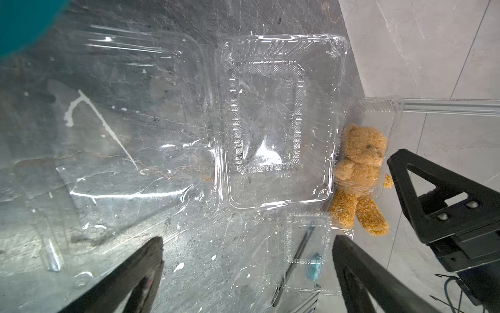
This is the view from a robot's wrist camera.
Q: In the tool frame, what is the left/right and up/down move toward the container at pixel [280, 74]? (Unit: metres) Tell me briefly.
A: About 0.050 m right and 0.062 m up.
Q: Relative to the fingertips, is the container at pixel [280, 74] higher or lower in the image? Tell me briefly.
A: The container at pixel [280, 74] is higher in the image.
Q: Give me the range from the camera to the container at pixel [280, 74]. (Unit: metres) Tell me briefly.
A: Looks like 0.280 m.
